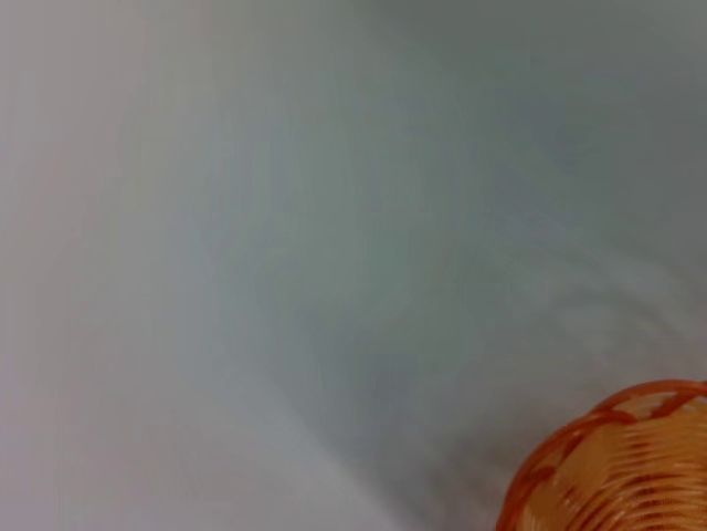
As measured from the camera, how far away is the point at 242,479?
20.6cm

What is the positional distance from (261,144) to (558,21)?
0.373 feet

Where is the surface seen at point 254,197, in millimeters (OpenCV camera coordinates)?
(-31, -24, 228)

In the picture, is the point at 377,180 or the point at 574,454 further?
the point at 377,180

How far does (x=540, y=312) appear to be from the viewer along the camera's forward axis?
0.707 feet

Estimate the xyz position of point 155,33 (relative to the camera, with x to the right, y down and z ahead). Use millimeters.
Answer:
(-69, -85, 245)

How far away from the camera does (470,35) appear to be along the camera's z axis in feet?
0.79

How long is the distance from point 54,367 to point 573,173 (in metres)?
0.18

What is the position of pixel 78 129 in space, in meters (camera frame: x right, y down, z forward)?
(-0.093, -0.048, 0.236)

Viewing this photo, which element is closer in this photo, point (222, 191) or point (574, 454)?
point (574, 454)

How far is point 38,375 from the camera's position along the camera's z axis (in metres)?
0.22

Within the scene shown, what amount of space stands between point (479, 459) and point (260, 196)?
0.362 ft

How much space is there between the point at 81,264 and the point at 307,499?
106 millimetres

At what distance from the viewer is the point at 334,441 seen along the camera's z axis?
208 millimetres

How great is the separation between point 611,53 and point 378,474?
163 millimetres

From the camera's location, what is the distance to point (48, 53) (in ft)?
0.80

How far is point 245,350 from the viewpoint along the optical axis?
21.6 cm

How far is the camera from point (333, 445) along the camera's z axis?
208 millimetres

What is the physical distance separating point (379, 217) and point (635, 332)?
3.49 inches

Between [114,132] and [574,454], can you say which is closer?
[574,454]

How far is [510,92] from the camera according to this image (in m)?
0.23
